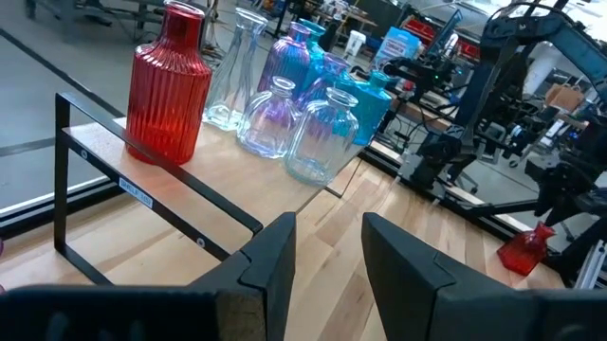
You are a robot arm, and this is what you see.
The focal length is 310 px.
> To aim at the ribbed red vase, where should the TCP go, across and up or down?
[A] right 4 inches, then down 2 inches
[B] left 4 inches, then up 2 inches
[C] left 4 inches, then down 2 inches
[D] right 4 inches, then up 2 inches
B
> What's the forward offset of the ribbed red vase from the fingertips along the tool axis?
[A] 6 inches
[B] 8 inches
A
